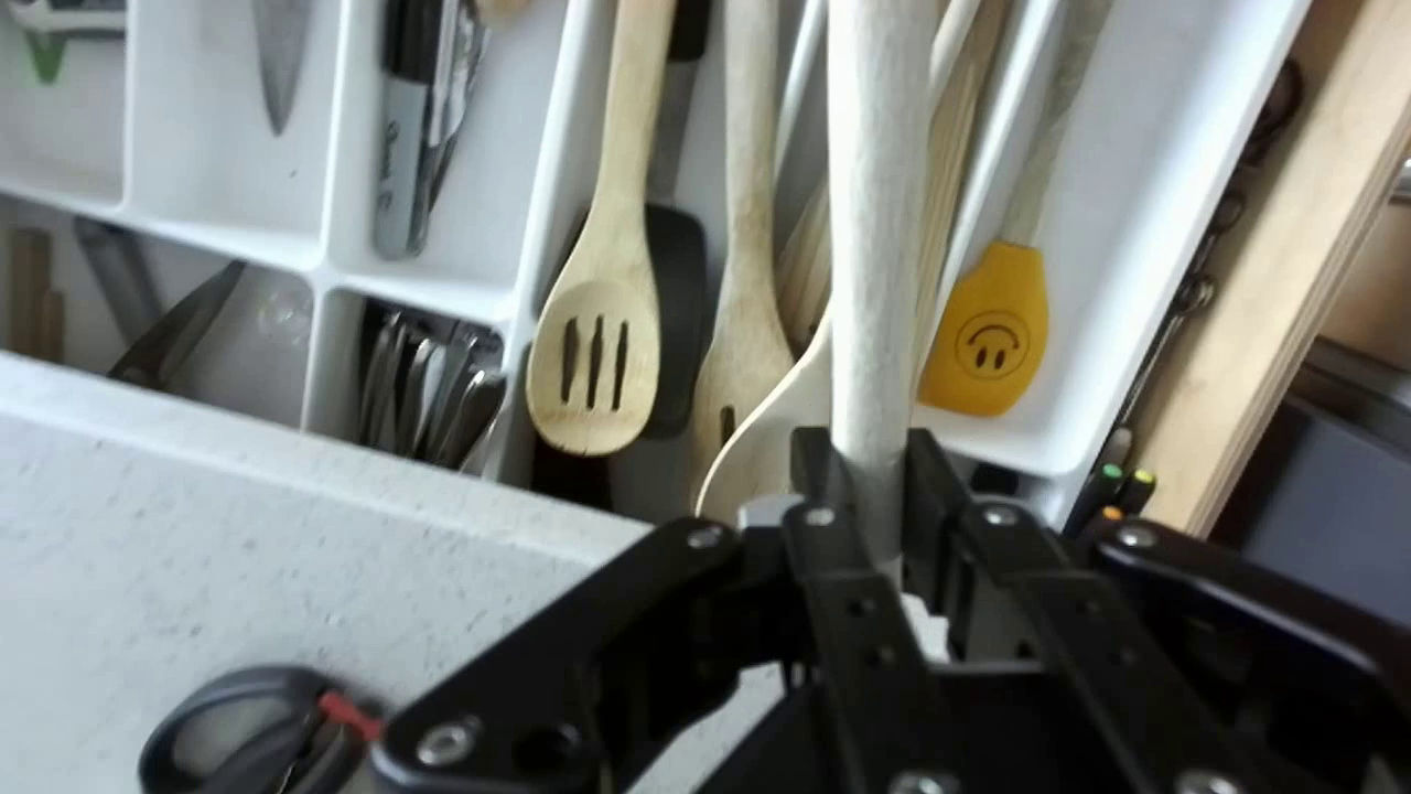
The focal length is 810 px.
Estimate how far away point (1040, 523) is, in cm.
12.7
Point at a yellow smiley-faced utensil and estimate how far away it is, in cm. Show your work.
Pixel: (990, 332)
Edge pixels: (966, 414), (1024, 246)
Size in the image = √((1024 − 966)² + (414 − 246)²) = 178 px
Real size ≈ 8.8 cm
Depth = focal length × real size ÷ size in the image = 810 × 8.8 ÷ 178 = 40.0 cm
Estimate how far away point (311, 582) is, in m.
0.304
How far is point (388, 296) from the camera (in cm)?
38.2
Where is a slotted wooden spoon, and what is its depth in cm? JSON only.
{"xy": [595, 352], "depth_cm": 36.2}
